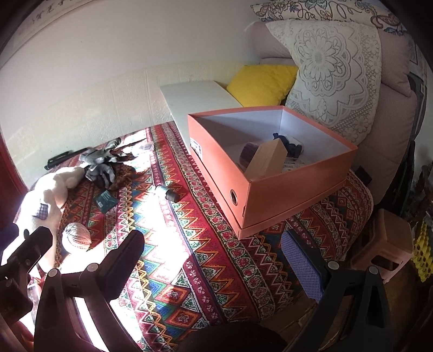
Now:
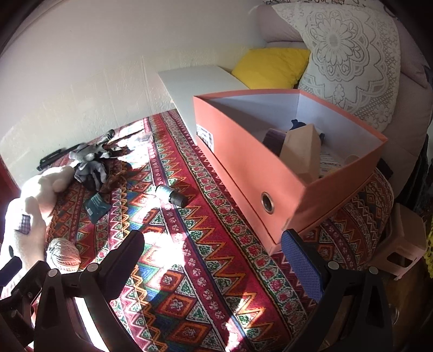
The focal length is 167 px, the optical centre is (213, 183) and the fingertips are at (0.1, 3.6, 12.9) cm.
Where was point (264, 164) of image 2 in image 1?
[230, 169]
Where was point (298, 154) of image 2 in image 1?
[261, 162]
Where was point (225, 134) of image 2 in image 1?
[208, 148]
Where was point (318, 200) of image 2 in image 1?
[269, 195]
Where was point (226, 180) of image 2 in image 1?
[210, 183]
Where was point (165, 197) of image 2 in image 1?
[162, 194]
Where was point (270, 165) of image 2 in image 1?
[233, 170]
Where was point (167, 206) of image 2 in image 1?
[163, 201]
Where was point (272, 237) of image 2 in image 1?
[238, 223]
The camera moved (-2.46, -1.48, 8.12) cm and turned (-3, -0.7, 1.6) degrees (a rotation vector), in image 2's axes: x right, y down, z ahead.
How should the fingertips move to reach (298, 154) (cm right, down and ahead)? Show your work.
Same point in image 1: (261, 162)
Lens distortion: too large to triangulate
Estimated depth ~ 20.2 cm
Right of the camera ~ 11.5 cm
Down from the camera ~ -4.0 cm
From the fingertips = (right, down, depth) - fingertips = (11.5, -4.0, 20.2) - (0.1, 3.6, 12.9) = (11.4, -7.6, 7.3) cm
Between the fingers? no
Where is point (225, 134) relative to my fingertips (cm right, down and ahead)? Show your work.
Same point in image 1: (208, 148)
Lens distortion: small
Corrected for the turn = (208, 148) rotated by (3, 0.7, -1.6) degrees = (209, 139)
Disparity in x = 209 - 225 = -16 px
Pixels from centre = 209 - 213 = -4 px
Depth = (focal length * move right - pixels from centre * move ahead) / disparity = (167 * (-2.46) - (-4) * 8.12) / (-16) = (-410.82 - (-32.48)) / (-16) = -378.34 / (-16) = 23.6 cm
Right of the camera ~ 1.8 cm
Down from the camera ~ -7.1 cm
From the fingertips = (right, down, depth) - fingertips = (1.8, -7.1, 23.6) - (0.1, 3.6, 12.9) = (1.7, -10.7, 10.7) cm
Between the fingers? no
